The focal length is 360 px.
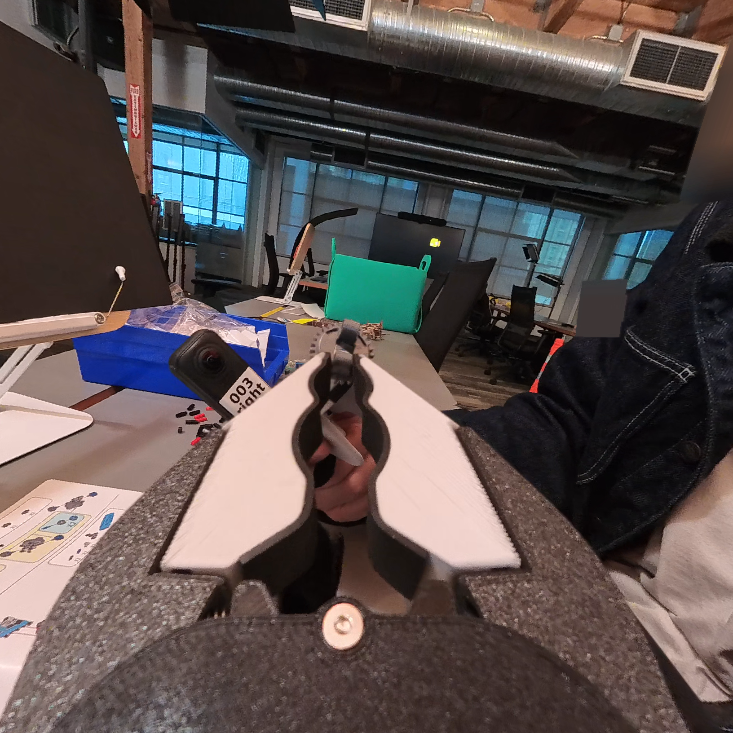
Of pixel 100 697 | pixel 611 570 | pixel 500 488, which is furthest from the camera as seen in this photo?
pixel 611 570

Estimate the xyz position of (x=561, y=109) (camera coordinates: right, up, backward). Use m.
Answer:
(2.254, 2.972, -4.645)

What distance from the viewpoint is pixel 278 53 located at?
4545mm

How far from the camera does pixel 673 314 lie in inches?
12.74

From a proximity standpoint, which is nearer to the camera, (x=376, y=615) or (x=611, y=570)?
(x=376, y=615)

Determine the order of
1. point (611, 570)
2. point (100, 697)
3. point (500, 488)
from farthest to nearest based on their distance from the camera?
point (611, 570) > point (500, 488) > point (100, 697)

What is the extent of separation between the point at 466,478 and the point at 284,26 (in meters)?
0.935

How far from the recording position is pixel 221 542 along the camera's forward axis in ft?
0.207

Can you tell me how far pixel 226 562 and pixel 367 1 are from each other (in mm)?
3921

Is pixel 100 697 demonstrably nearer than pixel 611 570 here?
Yes

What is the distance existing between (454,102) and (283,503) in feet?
19.224

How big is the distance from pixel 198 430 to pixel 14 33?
450 mm

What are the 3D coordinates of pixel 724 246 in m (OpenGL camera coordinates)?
(0.270, 0.088, -0.299)

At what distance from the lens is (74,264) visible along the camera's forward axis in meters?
0.383

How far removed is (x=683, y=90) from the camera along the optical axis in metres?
3.097

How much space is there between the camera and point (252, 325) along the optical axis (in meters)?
0.707

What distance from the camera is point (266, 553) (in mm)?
62

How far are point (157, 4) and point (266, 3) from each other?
15.282ft

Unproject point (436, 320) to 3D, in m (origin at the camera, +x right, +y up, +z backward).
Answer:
(0.243, 0.153, -1.341)

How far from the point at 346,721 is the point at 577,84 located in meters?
4.319

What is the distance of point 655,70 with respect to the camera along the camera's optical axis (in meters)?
3.092

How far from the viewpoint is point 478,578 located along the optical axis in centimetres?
6.0
